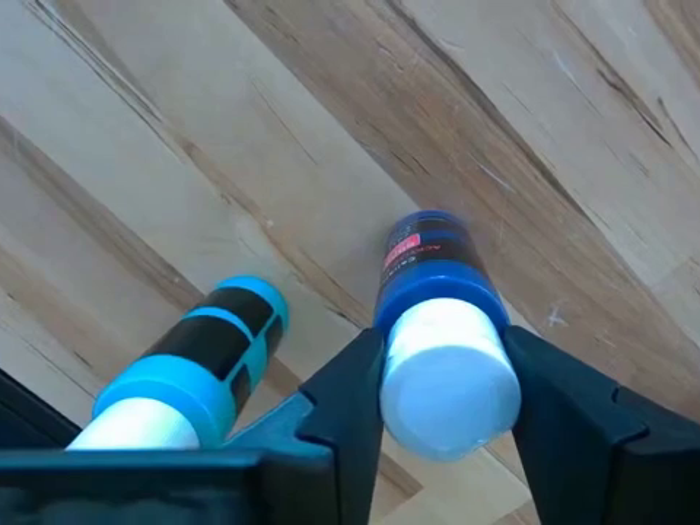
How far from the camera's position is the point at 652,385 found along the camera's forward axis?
0.18 meters

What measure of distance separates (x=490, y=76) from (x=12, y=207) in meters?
0.19

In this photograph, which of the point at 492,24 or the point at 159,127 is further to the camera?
the point at 159,127

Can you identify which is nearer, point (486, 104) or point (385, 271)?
point (385, 271)

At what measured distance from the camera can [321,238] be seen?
183mm

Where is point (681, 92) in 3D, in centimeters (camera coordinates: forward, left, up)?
(14.7, -11.3, 5.8)

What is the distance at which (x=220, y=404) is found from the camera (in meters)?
0.13

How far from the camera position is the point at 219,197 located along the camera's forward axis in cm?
18.4

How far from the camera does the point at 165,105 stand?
0.18 metres

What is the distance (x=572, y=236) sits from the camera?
6.63 inches

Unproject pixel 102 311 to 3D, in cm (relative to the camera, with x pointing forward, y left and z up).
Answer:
(20.7, 10.1, -2.0)

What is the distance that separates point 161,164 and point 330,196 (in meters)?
0.06

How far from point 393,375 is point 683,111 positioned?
14.5 cm

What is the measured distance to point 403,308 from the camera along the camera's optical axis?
10.4 centimetres

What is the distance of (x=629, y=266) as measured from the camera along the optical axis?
168 millimetres

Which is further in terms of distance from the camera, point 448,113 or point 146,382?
point 448,113

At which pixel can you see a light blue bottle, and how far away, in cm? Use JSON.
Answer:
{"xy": [206, 358], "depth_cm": 13.7}

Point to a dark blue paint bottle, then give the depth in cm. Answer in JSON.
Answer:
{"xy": [422, 270], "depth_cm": 10.9}
